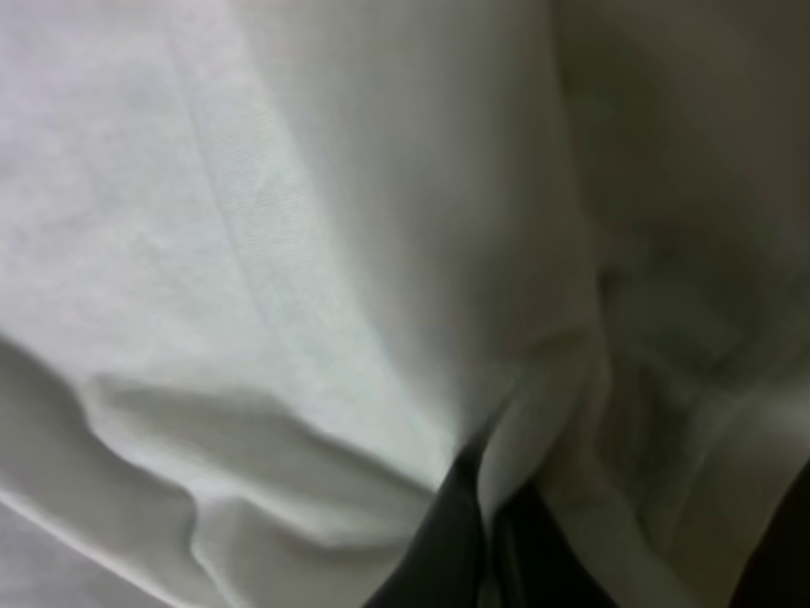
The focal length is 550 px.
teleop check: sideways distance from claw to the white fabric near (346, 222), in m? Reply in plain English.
The left/right displacement of the white fabric near (346, 222) relative to the tool tip is 0.025 m to the left.

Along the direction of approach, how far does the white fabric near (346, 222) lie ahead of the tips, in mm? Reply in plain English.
The remaining forward travel before the fingers are even with the white fabric near (346, 222) is 25 mm.

